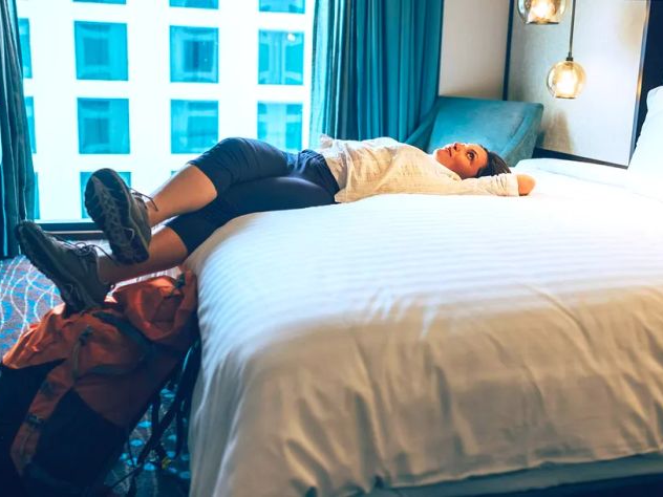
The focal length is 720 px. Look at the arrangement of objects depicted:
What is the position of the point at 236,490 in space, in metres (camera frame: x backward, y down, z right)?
(-1.06, 0.36, -0.14)

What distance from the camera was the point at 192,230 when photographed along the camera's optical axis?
2.07 metres

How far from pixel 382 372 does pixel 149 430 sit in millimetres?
1015

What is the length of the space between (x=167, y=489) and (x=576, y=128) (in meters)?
2.77

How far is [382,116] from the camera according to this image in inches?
163

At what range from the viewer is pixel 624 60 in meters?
3.20

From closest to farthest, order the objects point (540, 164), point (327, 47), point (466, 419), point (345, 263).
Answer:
1. point (466, 419)
2. point (345, 263)
3. point (540, 164)
4. point (327, 47)

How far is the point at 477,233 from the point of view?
5.60ft

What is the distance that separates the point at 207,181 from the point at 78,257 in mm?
477

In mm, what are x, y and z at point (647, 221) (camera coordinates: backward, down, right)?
(-1921, -71, 837)

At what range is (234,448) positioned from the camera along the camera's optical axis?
3.57ft

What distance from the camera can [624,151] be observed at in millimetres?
3234

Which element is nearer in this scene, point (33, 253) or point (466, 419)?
point (466, 419)

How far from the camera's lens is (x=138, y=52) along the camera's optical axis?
4.60m

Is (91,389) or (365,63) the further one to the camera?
(365,63)

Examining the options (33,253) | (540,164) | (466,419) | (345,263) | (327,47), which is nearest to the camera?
(466,419)

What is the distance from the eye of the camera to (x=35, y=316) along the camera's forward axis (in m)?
2.77

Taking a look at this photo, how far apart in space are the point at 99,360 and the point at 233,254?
36cm

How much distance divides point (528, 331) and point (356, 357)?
315 millimetres

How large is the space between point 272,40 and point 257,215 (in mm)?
2945

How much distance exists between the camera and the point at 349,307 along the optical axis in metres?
1.23

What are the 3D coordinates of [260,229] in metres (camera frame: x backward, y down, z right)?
(-1.79, -0.05, -0.18)

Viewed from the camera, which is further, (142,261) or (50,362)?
(142,261)
